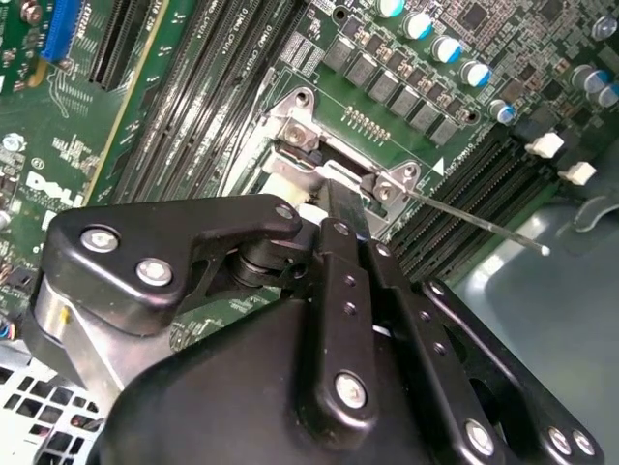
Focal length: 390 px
Prompt: does pixel 413,353 exceed 100 millimetres in distance from the camera
(yes/no)
Response: no

Prompt: Pixel 548,440 or the thin lever rod at 474,219: which one is nearer the camera?
Response: pixel 548,440

Prompt: distance camera pixel 56,90
Measure in millimeters.
Response: 151 millimetres

